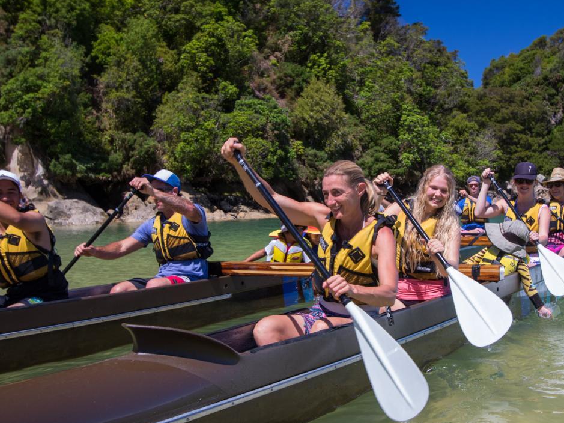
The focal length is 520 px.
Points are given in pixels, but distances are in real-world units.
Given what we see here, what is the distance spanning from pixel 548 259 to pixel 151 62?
26.4 metres

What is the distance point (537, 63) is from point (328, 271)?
200ft

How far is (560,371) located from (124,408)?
3.43 meters

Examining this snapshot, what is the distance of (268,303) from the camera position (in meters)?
6.46

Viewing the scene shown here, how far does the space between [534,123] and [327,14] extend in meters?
22.1

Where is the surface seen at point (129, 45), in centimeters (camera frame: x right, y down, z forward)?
(-803, -878, 2830)

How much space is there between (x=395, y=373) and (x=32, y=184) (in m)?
25.6

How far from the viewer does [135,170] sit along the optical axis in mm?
28350

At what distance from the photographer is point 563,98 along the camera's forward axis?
155ft

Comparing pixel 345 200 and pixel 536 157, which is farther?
pixel 536 157

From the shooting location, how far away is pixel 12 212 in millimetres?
3923

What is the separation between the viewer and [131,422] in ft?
7.21

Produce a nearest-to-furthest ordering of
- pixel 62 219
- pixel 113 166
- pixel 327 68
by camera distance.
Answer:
pixel 62 219
pixel 113 166
pixel 327 68

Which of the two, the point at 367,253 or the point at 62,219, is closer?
the point at 367,253

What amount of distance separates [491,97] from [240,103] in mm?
25172

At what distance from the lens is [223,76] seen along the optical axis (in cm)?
2997

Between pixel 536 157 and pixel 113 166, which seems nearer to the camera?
pixel 113 166

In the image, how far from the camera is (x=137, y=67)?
2830 cm

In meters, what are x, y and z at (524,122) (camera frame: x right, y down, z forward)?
(20.91, -7.64, 43.87)

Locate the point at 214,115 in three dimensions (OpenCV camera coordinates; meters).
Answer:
(-3.44, -4.93, 27.09)

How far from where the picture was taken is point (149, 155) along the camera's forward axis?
28.2 meters

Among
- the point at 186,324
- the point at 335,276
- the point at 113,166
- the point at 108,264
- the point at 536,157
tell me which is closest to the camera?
the point at 335,276

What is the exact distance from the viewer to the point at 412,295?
13.8ft
